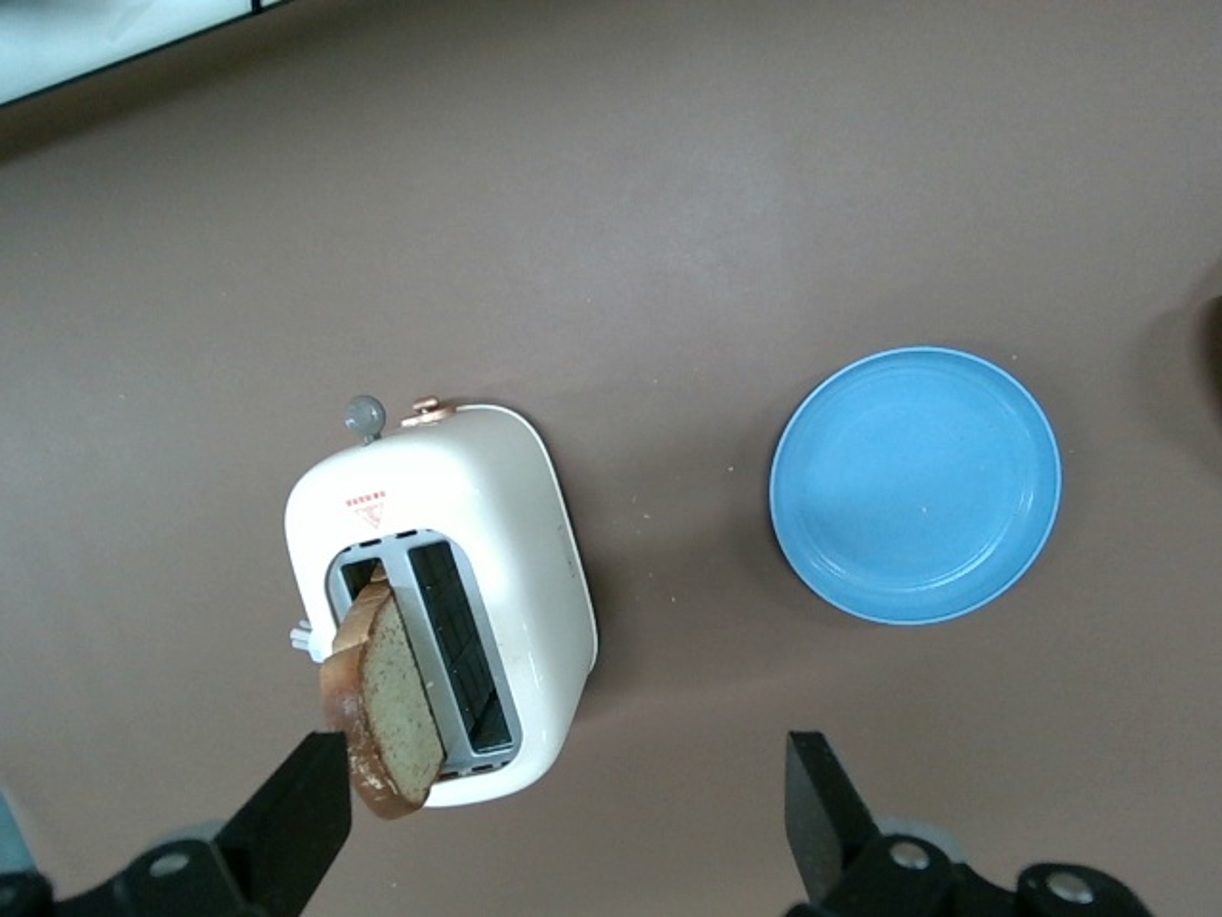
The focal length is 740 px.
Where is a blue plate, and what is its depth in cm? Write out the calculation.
Location: (915, 484)
Endpoints: (784, 551), (1047, 420)
Apparent size = √((1047 − 784)² + (551 − 420)²) = 294 px
True size ≈ 20.0 cm
Depth = focal length × true size / apparent size = 740 × 20.0 / 294 = 50.3 cm
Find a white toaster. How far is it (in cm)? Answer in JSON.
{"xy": [516, 575], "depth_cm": 41.9}
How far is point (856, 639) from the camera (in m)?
0.564
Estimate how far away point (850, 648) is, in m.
0.566
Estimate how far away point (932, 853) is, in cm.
10.3
